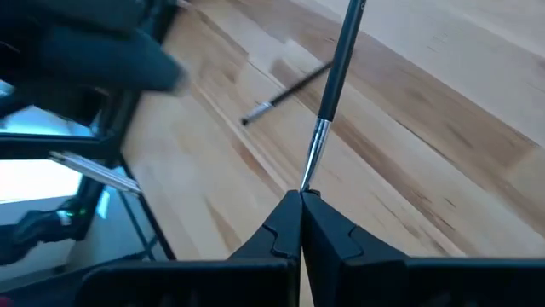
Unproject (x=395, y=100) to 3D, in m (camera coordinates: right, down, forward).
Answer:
(0.100, -0.047, 0.236)

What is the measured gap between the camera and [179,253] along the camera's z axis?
43.0 cm

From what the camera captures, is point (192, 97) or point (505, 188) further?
point (192, 97)

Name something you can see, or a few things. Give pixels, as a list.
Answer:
- thin dark makeup brush (335, 77)

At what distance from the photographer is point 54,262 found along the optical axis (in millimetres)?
2832

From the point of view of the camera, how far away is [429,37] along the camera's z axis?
0.219 m

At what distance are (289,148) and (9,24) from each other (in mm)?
229

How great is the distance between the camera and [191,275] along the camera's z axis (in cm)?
3.5

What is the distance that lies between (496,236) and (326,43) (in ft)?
0.704

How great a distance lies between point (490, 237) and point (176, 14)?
47.7 cm

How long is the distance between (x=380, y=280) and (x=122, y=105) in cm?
56.3

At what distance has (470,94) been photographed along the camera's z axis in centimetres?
20.3

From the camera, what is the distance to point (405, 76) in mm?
230

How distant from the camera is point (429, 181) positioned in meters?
0.220

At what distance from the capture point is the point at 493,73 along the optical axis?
0.195 metres

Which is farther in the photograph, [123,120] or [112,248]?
[112,248]

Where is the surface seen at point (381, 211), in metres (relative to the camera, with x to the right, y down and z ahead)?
(0.092, 0.050, 0.243)

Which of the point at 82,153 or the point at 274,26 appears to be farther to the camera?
the point at 82,153
